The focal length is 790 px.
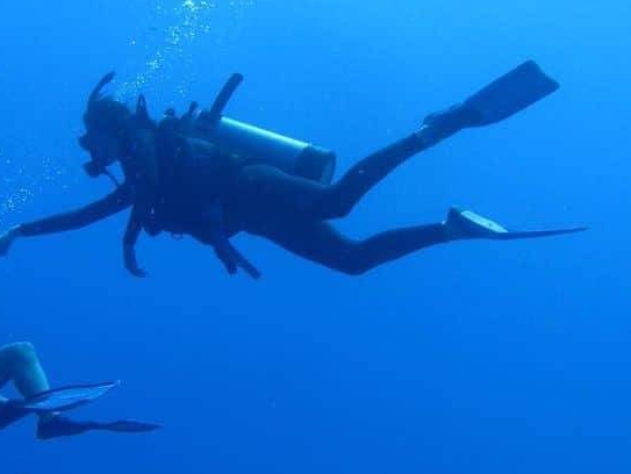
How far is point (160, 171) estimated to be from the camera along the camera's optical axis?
638 centimetres

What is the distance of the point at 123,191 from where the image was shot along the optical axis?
675cm

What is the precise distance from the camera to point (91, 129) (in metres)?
6.86

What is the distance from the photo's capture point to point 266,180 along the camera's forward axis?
6.30m

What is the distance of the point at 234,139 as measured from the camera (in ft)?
22.1

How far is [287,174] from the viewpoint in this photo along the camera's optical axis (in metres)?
6.40

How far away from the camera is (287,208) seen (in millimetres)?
6273

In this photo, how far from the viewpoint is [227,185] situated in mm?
6407

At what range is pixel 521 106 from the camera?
20.4ft

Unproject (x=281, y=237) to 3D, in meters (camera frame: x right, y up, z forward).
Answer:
(-0.29, 0.00, 6.58)
